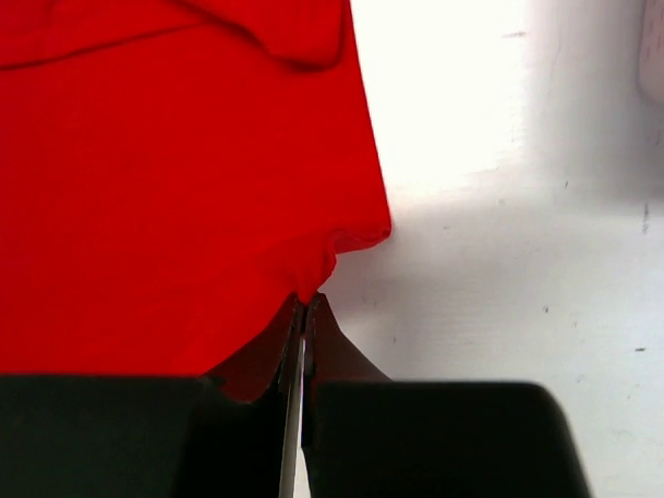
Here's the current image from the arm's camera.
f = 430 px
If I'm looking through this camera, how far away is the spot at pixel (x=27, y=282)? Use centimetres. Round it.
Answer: ~26 cm.
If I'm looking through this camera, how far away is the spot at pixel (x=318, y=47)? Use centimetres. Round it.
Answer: ~22 cm.
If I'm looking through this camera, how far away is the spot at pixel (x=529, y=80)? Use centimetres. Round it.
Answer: ~21 cm.
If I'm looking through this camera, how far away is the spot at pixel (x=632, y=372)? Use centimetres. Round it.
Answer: ~22 cm.
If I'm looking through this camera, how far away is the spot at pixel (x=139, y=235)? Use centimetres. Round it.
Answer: ~25 cm.
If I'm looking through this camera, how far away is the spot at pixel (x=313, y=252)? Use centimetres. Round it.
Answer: ~23 cm.
